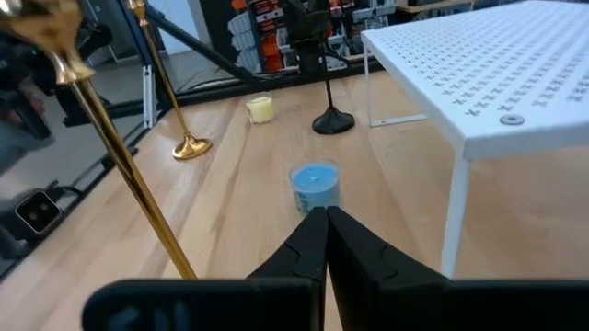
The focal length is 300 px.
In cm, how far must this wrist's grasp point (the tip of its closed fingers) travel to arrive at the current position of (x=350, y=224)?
2.2

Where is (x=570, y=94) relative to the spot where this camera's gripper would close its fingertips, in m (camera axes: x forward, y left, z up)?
(0.043, -0.131, 0.056)

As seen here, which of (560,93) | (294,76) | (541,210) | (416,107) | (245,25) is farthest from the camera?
(245,25)

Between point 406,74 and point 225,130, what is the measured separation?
0.402 m

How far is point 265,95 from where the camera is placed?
0.694m

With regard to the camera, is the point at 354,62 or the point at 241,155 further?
the point at 354,62

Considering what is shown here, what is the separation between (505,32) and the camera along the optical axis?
273 mm

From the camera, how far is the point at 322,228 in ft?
0.278

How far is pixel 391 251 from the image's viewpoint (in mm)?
70

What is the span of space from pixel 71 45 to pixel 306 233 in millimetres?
94

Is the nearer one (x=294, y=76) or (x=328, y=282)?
(x=328, y=282)

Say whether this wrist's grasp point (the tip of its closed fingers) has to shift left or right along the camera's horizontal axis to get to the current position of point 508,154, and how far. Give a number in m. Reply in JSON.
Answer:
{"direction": "right", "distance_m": 0.090}

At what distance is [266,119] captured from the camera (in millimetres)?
552

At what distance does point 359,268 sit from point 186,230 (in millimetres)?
301

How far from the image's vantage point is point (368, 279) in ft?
0.200

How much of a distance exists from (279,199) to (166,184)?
18.5cm

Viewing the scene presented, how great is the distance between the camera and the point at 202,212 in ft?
1.163

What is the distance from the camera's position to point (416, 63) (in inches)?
9.50

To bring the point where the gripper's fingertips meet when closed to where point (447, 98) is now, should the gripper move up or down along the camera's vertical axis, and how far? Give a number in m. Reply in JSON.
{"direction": "up", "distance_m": 0.059}

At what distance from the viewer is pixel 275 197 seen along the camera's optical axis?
13.98 inches

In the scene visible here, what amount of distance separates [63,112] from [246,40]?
2.402 meters

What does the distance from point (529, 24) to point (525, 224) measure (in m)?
0.190

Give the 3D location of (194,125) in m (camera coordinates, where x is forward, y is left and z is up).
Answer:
(0.611, 0.206, 0.086)

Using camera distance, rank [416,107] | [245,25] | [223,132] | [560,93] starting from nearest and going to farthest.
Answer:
[560,93], [416,107], [223,132], [245,25]

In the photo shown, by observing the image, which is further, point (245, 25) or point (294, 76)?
point (245, 25)

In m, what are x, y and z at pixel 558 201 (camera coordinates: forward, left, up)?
(0.270, -0.240, -0.031)

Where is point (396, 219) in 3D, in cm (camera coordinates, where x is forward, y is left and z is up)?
(28.9, -9.8, -5.0)
